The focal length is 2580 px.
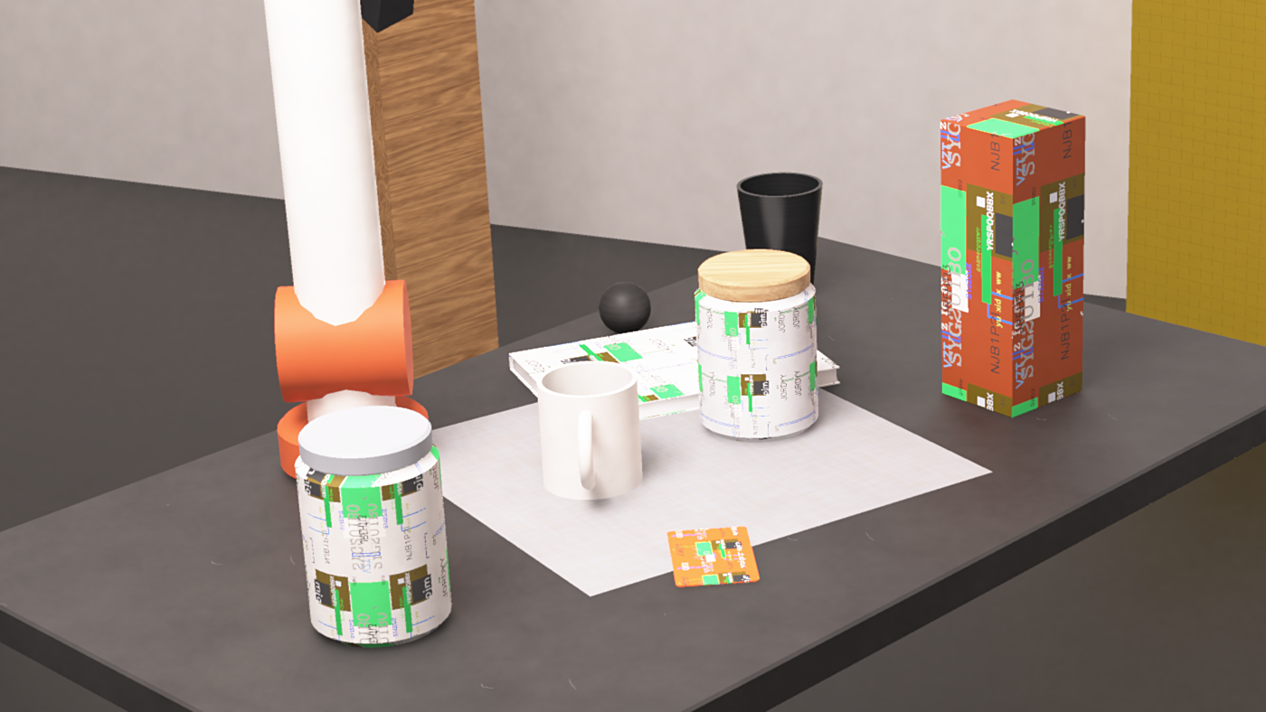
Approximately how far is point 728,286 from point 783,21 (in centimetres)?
265.8

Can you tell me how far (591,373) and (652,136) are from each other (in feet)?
9.304

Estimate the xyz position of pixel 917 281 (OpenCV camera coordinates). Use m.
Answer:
(0.243, -0.064, 2.201)

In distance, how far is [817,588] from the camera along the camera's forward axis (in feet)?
5.404

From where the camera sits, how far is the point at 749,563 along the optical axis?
1.685 m

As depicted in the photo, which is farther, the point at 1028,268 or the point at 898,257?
the point at 898,257

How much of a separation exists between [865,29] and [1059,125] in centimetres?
254.8

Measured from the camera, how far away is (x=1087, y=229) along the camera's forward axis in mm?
4299

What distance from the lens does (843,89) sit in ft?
14.528

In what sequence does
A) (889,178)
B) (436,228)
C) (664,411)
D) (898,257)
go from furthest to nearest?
(889,178)
(436,228)
(898,257)
(664,411)

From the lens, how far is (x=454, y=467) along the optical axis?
6.114 ft

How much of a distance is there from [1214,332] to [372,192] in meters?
2.381

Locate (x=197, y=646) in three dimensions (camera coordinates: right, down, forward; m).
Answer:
(-0.272, 0.182, 1.613)

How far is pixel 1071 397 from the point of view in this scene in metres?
1.935

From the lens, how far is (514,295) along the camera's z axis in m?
4.478

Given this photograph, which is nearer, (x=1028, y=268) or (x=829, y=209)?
(x=1028, y=268)

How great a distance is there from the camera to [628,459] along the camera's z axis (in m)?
1.799
